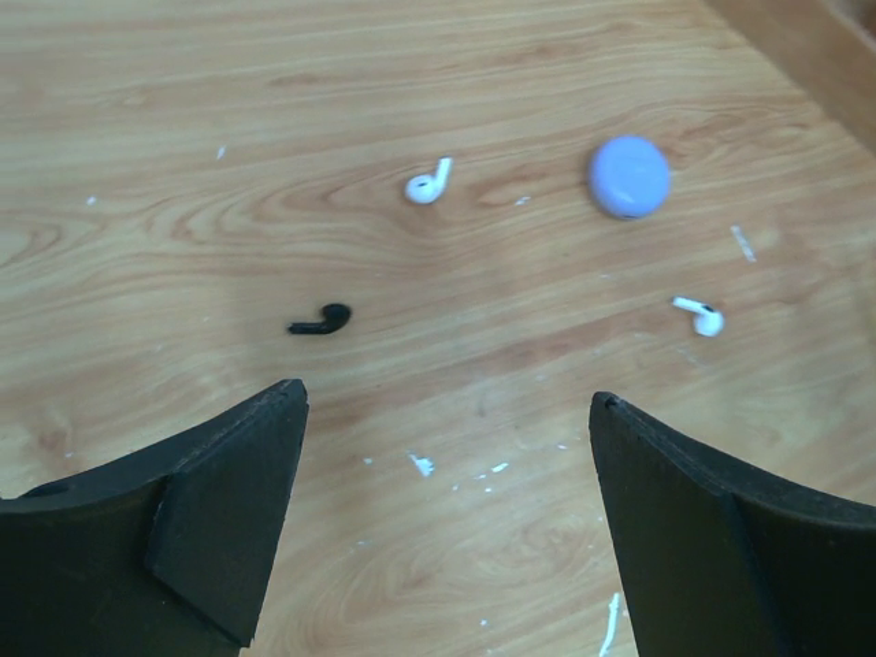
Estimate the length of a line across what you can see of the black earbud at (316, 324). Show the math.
Physical size: about 2.9 cm
Endpoints: (297, 334), (349, 309)
Size in the image = sqrt((349 - 297)^2 + (334 - 309)^2) = 58 px
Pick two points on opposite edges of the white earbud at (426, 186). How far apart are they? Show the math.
Physical size: about 2.9 cm
Endpoints: (407, 199), (449, 172)
Size in the image = sqrt((449 - 407)^2 + (199 - 172)^2) = 50 px
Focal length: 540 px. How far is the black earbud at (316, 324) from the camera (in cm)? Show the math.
Depth = focal length * physical size / size in the image = 540 * 2.9 / 58 = 27.0 cm
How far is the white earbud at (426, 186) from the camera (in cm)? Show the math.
Depth = focal length * physical size / size in the image = 540 * 2.9 / 50 = 31.3 cm
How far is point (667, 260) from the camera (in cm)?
33.2
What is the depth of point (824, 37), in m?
0.346
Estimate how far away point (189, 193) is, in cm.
26.6
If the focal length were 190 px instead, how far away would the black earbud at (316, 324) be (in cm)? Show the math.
Depth = focal length * physical size / size in the image = 190 * 2.9 / 58 = 9.5 cm
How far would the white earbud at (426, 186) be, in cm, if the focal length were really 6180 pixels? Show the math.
Depth = focal length * physical size / size in the image = 6180 * 2.9 / 50 = 358.4 cm
